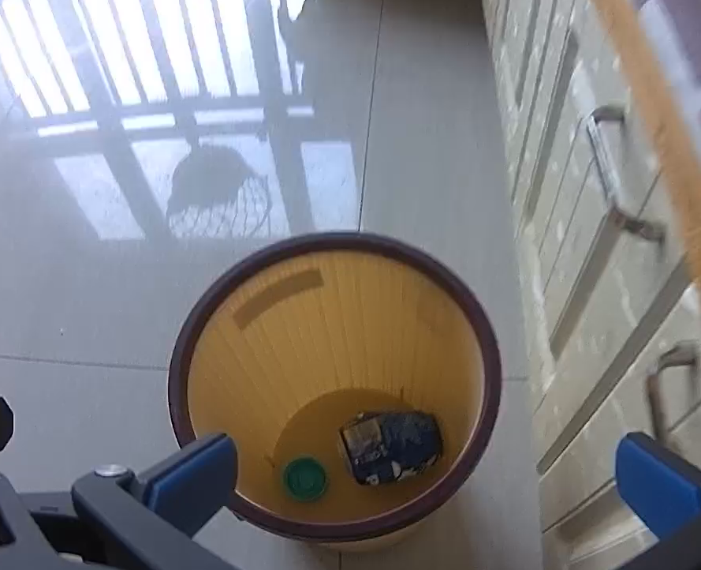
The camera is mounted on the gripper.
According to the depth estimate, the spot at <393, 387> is six hundred fifty-four millimetres from the camera.
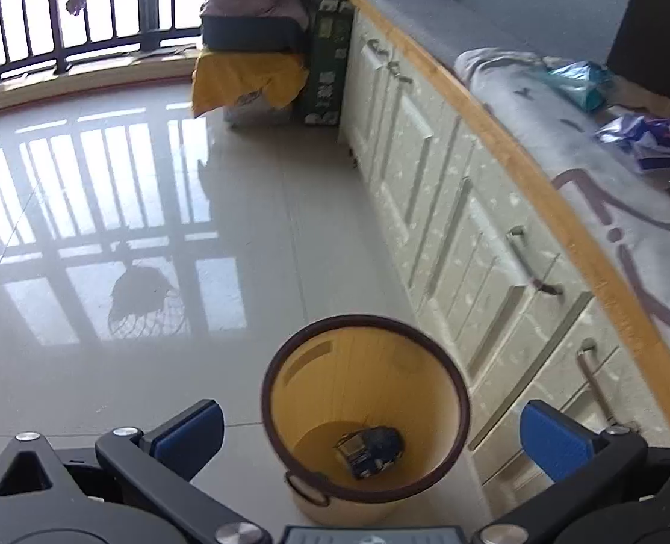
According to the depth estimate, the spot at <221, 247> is one thousand thirty-five millimetres from the camera.
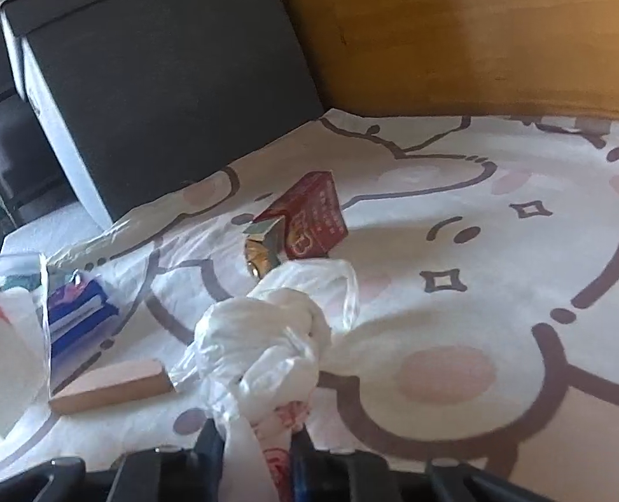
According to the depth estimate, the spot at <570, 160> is three hundred fifty millimetres from the camera.
